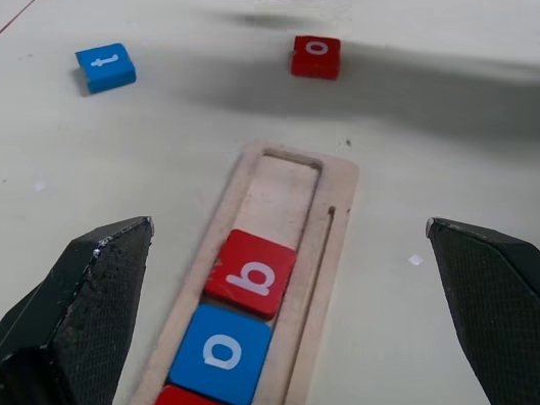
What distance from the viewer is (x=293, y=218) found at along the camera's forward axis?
0.618 feet

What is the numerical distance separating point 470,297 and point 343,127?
153mm

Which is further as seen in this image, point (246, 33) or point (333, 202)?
point (246, 33)

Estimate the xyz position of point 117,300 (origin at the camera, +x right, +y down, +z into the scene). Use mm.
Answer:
(-30, 19, 78)

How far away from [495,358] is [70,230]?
0.166 m

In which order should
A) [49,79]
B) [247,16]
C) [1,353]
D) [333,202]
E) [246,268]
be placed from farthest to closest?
[247,16]
[49,79]
[333,202]
[246,268]
[1,353]

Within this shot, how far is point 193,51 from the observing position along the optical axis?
25.2 cm

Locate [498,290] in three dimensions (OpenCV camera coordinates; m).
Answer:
(0.042, 0.016, 0.075)

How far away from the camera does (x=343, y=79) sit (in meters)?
0.247

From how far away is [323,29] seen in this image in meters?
0.275

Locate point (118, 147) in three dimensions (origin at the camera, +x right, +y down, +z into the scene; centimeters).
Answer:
(-7.8, -2.8, 20.4)

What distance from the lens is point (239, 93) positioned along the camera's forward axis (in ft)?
0.765

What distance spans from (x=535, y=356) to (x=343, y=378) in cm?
9.6

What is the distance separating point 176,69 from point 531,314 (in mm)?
224

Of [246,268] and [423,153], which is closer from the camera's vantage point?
[246,268]

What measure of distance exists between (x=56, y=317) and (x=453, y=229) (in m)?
0.081

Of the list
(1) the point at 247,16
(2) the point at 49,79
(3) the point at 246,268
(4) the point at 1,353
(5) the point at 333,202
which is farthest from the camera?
(1) the point at 247,16

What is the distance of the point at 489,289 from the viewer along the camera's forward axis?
0.078 meters

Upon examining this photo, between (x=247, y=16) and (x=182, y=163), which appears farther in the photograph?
(x=247, y=16)

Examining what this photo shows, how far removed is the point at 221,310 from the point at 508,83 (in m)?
0.229

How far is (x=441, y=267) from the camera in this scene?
3.86 inches

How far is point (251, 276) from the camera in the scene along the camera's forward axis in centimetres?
16.3

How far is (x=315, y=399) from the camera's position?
147 millimetres
